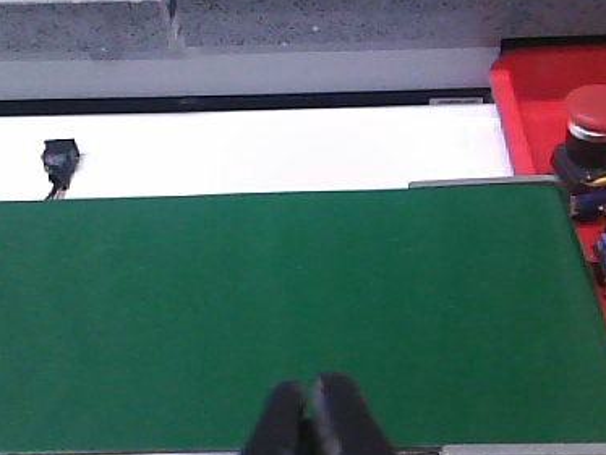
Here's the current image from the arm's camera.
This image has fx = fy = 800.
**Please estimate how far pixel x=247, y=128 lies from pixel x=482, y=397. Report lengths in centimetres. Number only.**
31

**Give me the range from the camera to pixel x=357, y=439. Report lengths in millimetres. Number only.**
92

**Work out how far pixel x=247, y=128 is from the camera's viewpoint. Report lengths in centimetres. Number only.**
57

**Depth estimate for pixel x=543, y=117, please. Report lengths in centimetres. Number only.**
55

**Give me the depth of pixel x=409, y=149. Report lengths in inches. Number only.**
21

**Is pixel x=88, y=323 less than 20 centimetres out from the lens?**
nope

